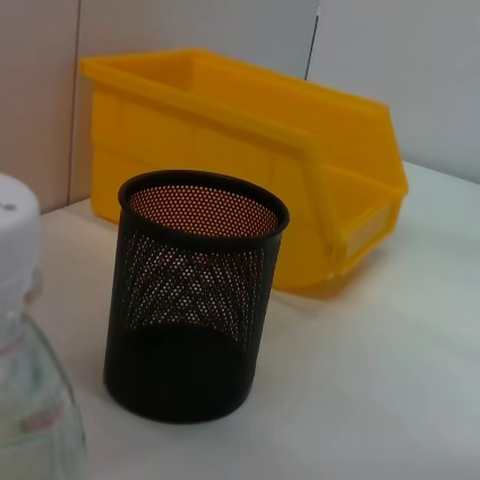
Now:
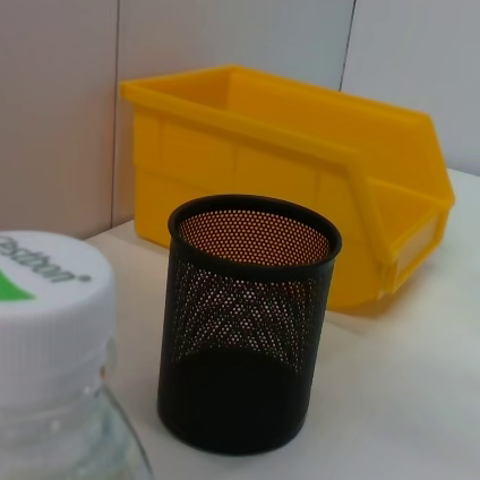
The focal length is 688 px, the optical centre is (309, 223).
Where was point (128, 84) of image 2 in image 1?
[88, 61]
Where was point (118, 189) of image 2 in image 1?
[75, 166]
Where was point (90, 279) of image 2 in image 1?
[14, 208]
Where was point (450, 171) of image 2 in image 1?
[406, 163]
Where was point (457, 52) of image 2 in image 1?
[420, 48]
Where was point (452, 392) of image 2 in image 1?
[395, 370]
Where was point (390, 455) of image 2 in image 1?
[330, 426]
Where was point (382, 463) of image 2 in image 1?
[321, 434]
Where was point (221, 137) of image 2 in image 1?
[179, 116]
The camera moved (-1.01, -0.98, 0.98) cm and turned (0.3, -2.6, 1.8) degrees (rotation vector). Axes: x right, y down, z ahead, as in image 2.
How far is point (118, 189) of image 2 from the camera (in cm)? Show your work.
Same point in image 1: (75, 166)
Lens distortion: small
Without the rotation = (75, 166) rotated by (-0.3, 2.6, -1.8) degrees = (108, 177)
Shift in y = 177 − 189 = -12 px
Pixels from centre = 177 − 223 = -46 px
Depth = (focal length × move down − pixels from centre × move ahead) / shift = (688 × (-0.98) − (-46) × 0.98) / (-12) = (-674.24 − (-45.08)) / (-12) = -629.16 / (-12) = 52.4 cm
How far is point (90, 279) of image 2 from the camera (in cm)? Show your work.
Same point in image 1: (14, 208)
Lens distortion: small
Without the rotation = (14, 208) rotated by (-0.3, 2.6, -1.8) degrees = (50, 220)
Shift in y = 220 − 279 = -59 px
Pixels from centre = 220 − 223 = -3 px
Depth = (focal length × move down − pixels from centre × move ahead) / shift = (688 × (-0.98) − (-3) × 0.98) / (-59) = (-674.24 − (-2.94)) / (-59) = -671.3 / (-59) = 11.4 cm
